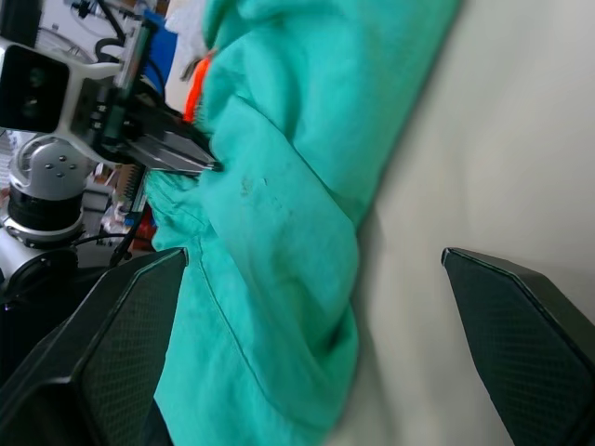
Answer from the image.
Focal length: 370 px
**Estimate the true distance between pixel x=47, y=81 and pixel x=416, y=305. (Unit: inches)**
roughly 7.9 in

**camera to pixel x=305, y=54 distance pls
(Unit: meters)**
roughly 0.126 m

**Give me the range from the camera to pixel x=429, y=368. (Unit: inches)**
roughly 3.9 in

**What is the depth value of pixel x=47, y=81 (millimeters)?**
roughly 181 mm

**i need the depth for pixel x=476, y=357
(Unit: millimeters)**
roughly 85 mm

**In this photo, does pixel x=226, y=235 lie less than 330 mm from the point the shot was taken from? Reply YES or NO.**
YES

